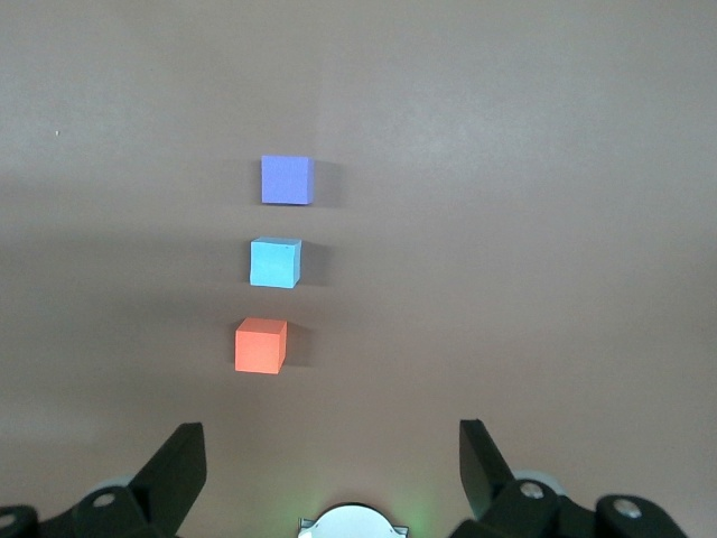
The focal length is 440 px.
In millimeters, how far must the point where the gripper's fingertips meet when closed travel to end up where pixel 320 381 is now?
528

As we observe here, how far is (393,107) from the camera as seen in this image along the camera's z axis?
0.588m

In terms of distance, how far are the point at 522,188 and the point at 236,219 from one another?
409 mm

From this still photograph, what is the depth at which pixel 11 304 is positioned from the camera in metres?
0.663

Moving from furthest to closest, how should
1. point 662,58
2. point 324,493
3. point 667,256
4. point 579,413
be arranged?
1. point 324,493
2. point 579,413
3. point 667,256
4. point 662,58

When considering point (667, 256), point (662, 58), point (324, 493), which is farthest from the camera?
point (324, 493)

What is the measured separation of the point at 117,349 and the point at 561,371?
0.691 meters

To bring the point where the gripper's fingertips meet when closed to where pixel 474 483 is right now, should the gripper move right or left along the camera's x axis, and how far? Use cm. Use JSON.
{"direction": "right", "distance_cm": 4.5}

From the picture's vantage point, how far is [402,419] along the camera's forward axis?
2.250ft

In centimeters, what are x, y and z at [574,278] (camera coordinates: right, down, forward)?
(31.1, 1.1, 63.0)

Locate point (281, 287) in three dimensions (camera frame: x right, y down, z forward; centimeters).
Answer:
(-10.7, 2.2, 58.3)

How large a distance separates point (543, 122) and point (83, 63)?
0.634m

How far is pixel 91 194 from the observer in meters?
0.625

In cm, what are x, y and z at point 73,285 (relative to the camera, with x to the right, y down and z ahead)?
(-43.9, 2.2, 65.5)

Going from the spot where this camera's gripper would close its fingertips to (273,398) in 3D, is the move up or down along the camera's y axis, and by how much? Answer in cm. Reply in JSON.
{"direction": "down", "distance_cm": 14.2}

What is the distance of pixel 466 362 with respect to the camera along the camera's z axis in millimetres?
663

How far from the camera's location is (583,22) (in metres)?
0.558

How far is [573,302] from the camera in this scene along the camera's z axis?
0.638m

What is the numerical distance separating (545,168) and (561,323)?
22.9 cm

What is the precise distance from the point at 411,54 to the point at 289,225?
286 millimetres

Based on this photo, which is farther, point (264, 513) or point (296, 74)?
point (264, 513)

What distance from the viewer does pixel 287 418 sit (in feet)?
2.268

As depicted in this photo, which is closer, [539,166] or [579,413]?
[539,166]

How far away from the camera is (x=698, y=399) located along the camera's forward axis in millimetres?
663

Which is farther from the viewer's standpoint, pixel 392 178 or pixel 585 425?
pixel 585 425

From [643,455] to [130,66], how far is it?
96.3 cm

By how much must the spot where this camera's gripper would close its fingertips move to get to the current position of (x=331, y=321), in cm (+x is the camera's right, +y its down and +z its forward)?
(-3.5, 1.6, 49.2)
